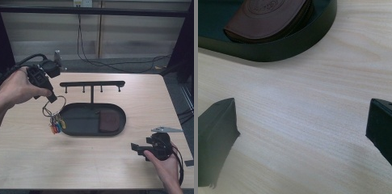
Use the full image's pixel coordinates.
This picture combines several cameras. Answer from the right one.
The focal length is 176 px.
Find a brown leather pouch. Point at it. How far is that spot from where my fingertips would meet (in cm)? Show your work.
Where the fingertips would meet: pixel (299, 107), depth ≈ 11.2 cm
Brown leather pouch: pixel (271, 18), depth ≈ 18.6 cm
Forward = object depth - fingertip depth = 18.6 - 11.2 = 7.4 cm
Right of the fingertips ≈ -2.4 cm
Down from the fingertips ≈ -8.9 cm
Straight-line distance = √(forward² + right² + down²) = √(7.4² + (-2.4)² + (-8.9)²) = 11.8 cm
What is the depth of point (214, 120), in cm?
7.7
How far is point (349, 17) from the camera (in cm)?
19.9
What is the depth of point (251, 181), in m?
0.147
